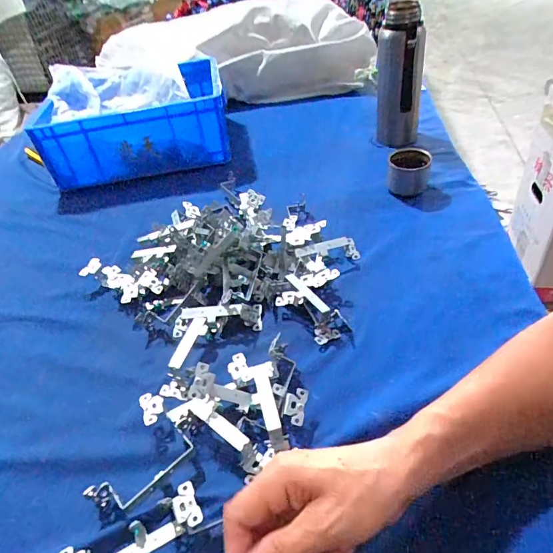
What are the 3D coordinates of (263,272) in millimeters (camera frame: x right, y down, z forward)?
(-16, -5, 513)

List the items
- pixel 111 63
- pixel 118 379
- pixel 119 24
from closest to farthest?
pixel 118 379
pixel 111 63
pixel 119 24

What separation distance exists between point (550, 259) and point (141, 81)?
3.483 ft

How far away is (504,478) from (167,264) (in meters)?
0.405

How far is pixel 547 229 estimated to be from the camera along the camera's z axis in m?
1.059

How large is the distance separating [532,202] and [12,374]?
123.7 centimetres

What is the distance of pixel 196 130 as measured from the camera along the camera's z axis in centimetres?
69.2

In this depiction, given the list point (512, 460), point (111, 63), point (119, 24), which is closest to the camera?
point (512, 460)

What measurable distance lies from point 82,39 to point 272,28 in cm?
195.8

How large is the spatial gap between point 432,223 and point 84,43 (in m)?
2.417

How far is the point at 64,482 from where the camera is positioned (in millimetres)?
371

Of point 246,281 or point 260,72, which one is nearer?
point 246,281

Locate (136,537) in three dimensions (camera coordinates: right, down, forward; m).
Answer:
(-0.113, 0.211, 0.335)

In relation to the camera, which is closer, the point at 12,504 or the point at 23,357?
the point at 12,504

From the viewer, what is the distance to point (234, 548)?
0.270m

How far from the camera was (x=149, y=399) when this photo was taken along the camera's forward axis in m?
0.394

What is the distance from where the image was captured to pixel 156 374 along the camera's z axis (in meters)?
0.441

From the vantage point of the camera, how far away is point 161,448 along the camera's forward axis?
38.4 centimetres

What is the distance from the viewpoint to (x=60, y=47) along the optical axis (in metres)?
2.274

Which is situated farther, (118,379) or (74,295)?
(74,295)

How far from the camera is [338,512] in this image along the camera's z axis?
0.259 meters

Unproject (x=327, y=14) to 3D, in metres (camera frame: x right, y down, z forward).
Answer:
(0.104, -0.534, 0.843)

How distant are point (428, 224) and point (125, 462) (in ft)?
1.605
